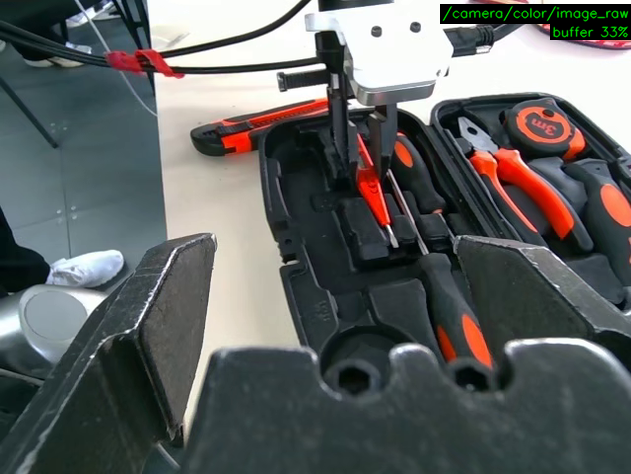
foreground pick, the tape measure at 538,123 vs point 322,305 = point 322,305
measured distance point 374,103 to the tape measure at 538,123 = 192 millimeters
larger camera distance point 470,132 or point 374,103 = point 470,132
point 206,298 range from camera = 94 millimeters
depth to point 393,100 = 204 millimeters
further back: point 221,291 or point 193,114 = point 193,114
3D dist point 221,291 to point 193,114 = 192 millimeters
